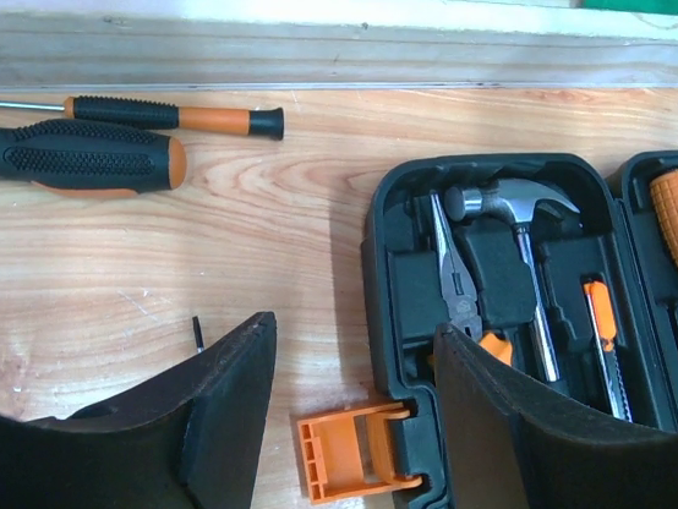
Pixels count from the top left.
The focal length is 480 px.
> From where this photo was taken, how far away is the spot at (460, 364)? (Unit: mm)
106 mm
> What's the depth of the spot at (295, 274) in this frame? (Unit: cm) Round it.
23 cm
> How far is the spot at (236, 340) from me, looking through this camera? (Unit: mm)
119 mm
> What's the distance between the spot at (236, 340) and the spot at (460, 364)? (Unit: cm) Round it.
5 cm
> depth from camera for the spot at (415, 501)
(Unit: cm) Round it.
19 cm
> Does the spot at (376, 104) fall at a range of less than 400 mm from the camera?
Yes
